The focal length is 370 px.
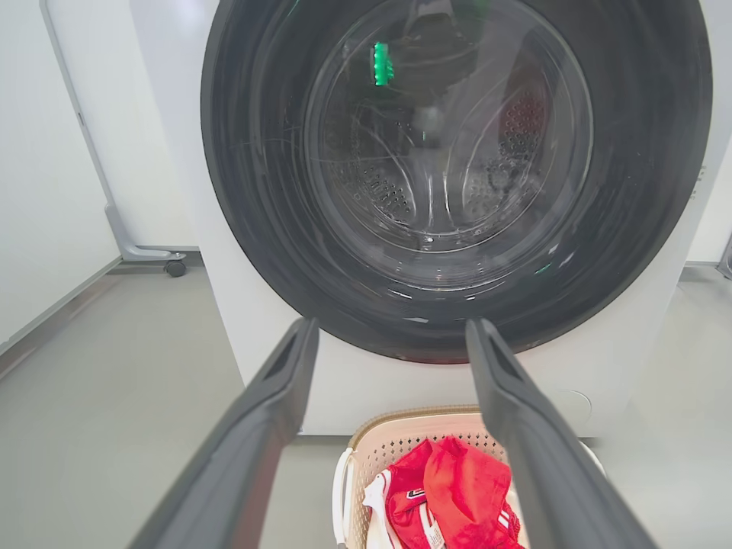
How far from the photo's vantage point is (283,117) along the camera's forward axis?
15.05 inches

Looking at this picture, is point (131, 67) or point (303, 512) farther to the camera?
point (131, 67)

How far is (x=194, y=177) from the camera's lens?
42.2cm

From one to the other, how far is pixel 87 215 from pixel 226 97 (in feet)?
2.944

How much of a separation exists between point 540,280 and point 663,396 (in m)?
0.508

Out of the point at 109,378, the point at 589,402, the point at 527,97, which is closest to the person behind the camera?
the point at 527,97

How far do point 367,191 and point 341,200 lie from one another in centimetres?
3.3

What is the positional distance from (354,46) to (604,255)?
1.064ft

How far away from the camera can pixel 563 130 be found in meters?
0.366

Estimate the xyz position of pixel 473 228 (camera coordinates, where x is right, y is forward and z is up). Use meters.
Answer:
(0.132, 0.446, 0.056)

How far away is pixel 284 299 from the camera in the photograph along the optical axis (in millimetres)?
447

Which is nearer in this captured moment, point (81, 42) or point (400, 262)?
point (400, 262)

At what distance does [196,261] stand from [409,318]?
1001 mm

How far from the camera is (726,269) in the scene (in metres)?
0.928

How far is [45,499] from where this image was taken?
0.560m

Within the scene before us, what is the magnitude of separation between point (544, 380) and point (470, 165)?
31.2 cm

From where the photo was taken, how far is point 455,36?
34.6cm

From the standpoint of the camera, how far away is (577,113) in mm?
349

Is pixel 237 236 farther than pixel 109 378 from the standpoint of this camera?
No

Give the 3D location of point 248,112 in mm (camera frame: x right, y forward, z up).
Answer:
(-109, 367, 152)

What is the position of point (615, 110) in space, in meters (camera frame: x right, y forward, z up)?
(0.226, 0.319, 0.149)

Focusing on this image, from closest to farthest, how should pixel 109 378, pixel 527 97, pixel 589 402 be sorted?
pixel 527 97, pixel 589 402, pixel 109 378

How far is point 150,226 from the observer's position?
114.4cm
